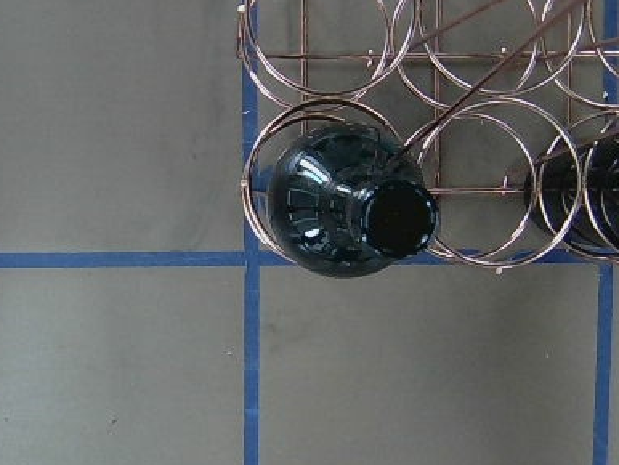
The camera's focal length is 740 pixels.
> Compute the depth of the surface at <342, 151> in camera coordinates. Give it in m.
about 0.330 m
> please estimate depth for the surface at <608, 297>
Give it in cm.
about 51.6 cm
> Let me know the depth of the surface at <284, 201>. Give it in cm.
about 33.1 cm
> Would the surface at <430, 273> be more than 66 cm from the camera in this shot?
no
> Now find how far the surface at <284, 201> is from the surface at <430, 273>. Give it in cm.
about 19.9 cm
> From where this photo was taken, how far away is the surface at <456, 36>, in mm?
about 501 mm
